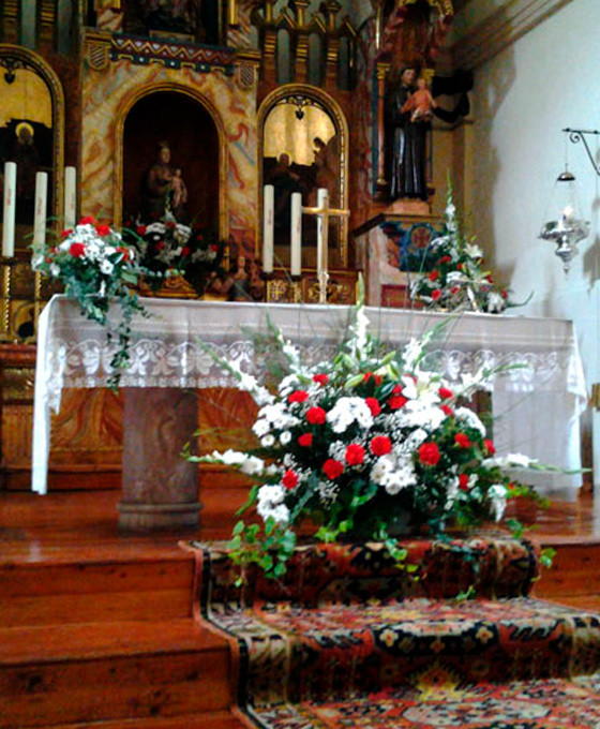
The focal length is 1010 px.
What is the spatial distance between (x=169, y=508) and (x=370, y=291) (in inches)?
165

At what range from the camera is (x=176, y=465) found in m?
4.77

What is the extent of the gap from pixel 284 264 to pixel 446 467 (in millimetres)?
4570

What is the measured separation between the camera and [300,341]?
196 inches

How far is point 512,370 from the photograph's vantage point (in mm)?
5477

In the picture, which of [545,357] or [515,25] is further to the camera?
[515,25]

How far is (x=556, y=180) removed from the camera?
790 cm

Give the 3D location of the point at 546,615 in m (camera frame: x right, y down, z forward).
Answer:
(0.90, 0.92, 3.70)

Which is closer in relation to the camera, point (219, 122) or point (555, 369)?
point (555, 369)

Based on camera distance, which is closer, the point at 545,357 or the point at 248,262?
the point at 545,357

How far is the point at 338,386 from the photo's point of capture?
4395 millimetres

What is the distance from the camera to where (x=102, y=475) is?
6676mm

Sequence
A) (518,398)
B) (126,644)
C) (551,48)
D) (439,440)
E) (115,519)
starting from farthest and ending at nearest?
(551,48) > (518,398) > (115,519) > (439,440) > (126,644)

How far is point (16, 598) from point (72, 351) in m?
1.32

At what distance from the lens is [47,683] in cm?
313

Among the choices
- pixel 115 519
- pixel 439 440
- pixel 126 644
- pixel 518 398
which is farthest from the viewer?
pixel 518 398

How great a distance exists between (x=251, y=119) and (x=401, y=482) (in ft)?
17.1

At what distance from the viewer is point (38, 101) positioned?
829 cm

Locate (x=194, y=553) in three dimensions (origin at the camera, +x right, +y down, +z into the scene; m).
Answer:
(-0.40, 0.72, 3.85)

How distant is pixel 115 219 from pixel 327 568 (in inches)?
192

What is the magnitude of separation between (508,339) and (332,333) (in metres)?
1.05

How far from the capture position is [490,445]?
176 inches

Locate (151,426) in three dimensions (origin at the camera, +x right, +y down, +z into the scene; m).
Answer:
(-0.70, 0.29, 4.79)
